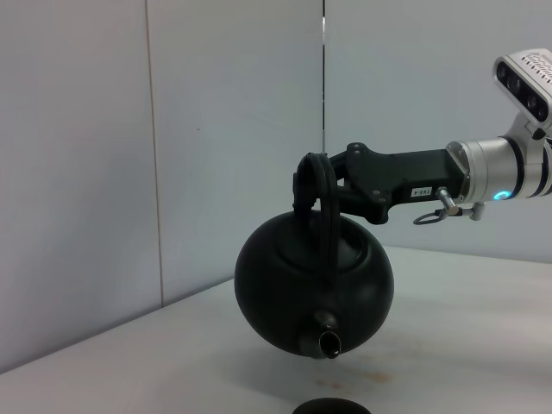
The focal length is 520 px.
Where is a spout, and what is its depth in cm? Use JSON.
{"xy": [327, 345], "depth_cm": 35.1}
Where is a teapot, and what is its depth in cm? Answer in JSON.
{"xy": [314, 281], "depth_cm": 36.8}
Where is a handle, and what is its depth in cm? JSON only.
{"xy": [327, 224], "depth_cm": 36.7}
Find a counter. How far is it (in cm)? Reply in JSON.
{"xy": [467, 345], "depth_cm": 50.1}
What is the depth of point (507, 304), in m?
0.614
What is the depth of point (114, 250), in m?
0.579
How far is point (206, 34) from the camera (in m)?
0.674
